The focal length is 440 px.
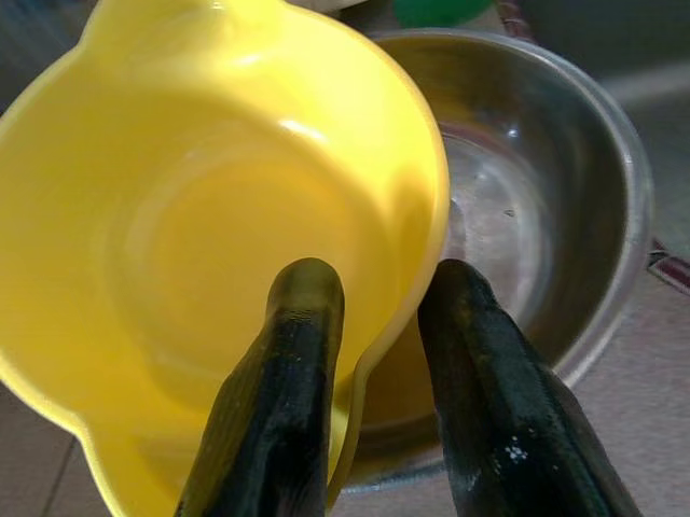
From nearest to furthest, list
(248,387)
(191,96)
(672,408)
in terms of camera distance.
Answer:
(248,387)
(672,408)
(191,96)

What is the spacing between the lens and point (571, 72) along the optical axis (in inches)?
5.60

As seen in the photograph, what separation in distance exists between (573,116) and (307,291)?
0.118m

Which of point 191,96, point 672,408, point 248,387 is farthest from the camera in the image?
point 191,96

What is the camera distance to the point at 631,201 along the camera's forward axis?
0.399ft

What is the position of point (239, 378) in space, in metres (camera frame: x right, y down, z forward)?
(-0.016, 0.018, 0.064)

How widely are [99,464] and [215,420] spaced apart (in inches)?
1.67

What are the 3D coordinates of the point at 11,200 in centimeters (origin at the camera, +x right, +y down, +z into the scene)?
(-9.6, -1.7, 12.2)

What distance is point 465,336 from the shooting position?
71 millimetres

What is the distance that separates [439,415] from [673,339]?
0.275 feet

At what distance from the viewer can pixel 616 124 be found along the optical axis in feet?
0.432

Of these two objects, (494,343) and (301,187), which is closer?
(494,343)

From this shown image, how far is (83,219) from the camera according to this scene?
14.0 cm

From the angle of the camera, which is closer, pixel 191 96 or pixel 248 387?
pixel 248 387

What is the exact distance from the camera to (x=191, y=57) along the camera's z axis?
0.137 m

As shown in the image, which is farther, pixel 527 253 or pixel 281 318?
pixel 527 253

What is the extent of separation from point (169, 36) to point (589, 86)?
134mm

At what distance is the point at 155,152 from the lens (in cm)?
15.2

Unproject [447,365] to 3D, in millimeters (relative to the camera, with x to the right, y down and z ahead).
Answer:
(17, 18, 72)

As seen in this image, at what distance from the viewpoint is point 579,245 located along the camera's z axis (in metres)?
0.136

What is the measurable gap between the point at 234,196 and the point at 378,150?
55 mm

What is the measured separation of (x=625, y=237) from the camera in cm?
11.9
